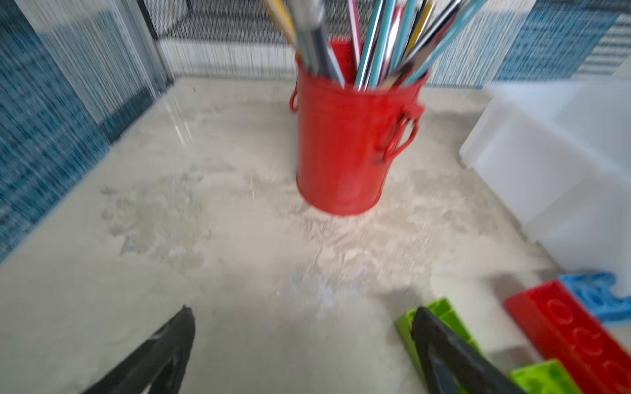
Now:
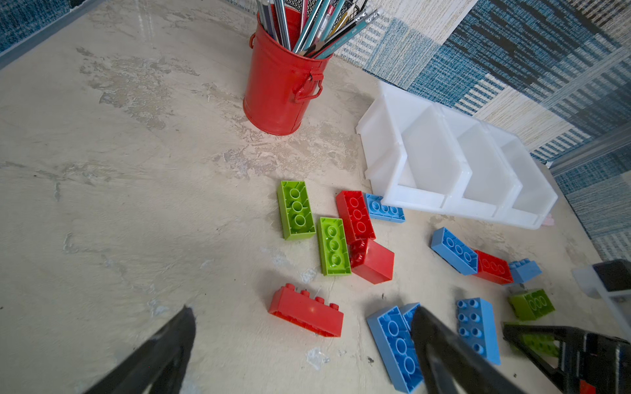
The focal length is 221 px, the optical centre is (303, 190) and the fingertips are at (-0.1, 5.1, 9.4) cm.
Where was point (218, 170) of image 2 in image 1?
[290, 313]
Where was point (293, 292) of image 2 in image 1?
out of view
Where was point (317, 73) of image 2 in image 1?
[415, 106]
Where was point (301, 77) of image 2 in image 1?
[383, 121]
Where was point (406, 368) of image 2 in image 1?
out of view
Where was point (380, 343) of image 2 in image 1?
out of view
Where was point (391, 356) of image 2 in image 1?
out of view
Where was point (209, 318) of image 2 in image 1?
out of view
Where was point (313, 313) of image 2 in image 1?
out of view
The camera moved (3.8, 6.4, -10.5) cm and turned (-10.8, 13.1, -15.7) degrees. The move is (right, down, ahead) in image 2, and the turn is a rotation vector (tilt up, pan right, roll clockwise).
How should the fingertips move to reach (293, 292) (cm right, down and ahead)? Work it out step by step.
Match in image 1: out of view, so can't triangulate
Depth ~ 20.1 cm
Right of the camera ~ -0.8 cm
Down from the camera ~ 8.7 cm
Offset = (right, down, depth) - fingertips = (-0.8, 8.7, 20.1) - (-0.1, 5.1, 9.4) = (-0.7, 3.6, 10.7) cm
Between the fingers? no
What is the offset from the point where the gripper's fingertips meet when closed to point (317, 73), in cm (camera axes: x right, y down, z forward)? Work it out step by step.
Match in image 1: (415, 106)
Lens distortion: small
With the camera's turn undone = (415, 106) rotated by (10.8, -13.1, 15.7) degrees = (387, 93)
Parallax in x = 387 - 317 = 70 px
Pixels from centre = 387 - 303 = 84 px
Depth = (focal length * move right - pixels from centre * move ahead) / parallax = (221 * 3.8 - 84 * (-10.5)) / 70 = (839.8 - (-882)) / 70 = 1721.8 / 70 = 24.6 cm
Right of the camera ~ 1.7 cm
Down from the camera ~ -12.2 cm
Offset = (right, down, depth) - fingertips = (1.7, -12.2, 24.6) - (-0.1, 5.1, 9.4) = (1.8, -17.3, 15.2) cm
Between the fingers? no
